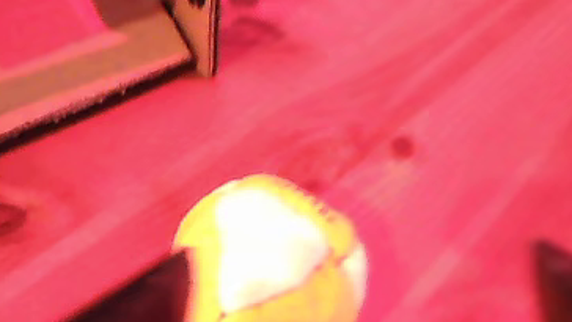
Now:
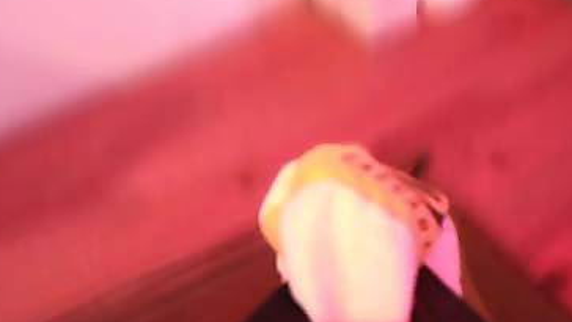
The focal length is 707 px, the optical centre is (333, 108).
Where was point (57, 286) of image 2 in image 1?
out of view
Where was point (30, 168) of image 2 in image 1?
out of view
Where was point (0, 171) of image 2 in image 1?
out of view
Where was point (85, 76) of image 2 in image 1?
out of view
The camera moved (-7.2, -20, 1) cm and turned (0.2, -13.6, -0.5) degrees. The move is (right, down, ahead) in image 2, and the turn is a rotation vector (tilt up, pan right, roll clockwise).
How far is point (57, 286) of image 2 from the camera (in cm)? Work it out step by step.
Match in image 1: out of view, so can't triangulate
Estimated depth ~ 38.3 cm
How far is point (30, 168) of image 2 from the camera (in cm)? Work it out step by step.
Match in image 1: out of view, so can't triangulate
Estimated depth ~ 44.4 cm
